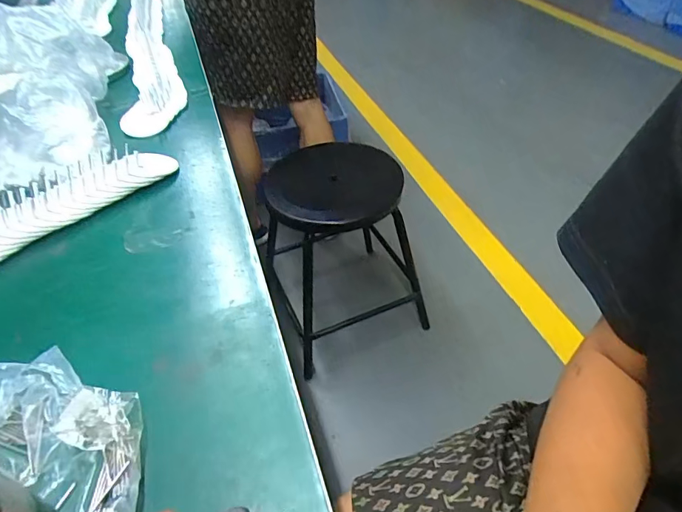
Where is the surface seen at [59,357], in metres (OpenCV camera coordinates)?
(-0.204, 0.074, 0.327)

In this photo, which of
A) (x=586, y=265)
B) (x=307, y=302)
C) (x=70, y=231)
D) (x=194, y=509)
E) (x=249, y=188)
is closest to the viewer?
(x=194, y=509)

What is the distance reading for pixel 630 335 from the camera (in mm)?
320

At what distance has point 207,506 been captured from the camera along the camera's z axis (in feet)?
0.89

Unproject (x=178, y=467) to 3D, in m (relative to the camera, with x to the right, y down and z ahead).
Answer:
(-0.102, 0.133, 0.284)

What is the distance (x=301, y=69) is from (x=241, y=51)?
0.687ft

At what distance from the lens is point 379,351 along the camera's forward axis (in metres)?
1.19

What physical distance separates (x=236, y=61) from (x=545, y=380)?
1.08 meters

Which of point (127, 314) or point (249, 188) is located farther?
point (249, 188)

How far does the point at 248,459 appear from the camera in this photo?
11.35 inches

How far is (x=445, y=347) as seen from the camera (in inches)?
47.95

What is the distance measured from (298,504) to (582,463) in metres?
0.18

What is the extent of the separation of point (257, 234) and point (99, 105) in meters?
0.85

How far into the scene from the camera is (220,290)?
0.40 meters

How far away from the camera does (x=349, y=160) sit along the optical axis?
108.6 centimetres

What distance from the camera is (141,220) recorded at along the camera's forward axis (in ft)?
1.54

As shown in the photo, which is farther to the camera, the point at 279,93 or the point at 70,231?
the point at 279,93

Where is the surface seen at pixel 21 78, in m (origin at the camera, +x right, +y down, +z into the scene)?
(-0.379, -0.211, 0.536)

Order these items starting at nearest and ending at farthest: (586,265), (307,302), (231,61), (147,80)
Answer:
(586,265)
(147,80)
(231,61)
(307,302)

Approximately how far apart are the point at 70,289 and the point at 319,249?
1.00 metres

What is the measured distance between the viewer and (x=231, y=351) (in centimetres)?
35.0

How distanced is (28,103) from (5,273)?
23.6 centimetres

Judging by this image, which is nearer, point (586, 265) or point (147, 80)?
point (586, 265)
